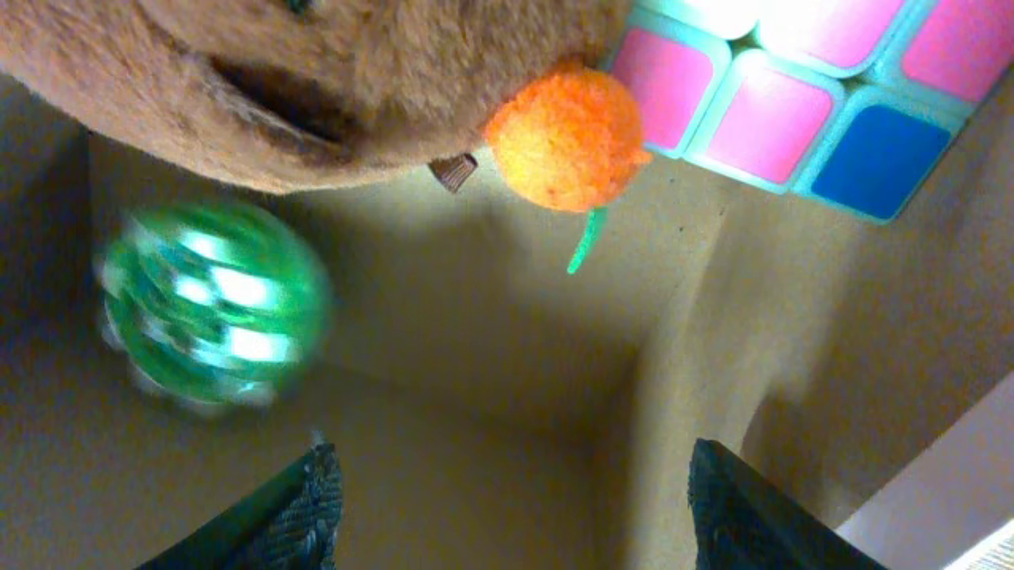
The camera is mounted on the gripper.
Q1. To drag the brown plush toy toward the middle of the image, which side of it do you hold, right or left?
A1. right

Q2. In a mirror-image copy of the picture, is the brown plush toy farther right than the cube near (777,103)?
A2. yes

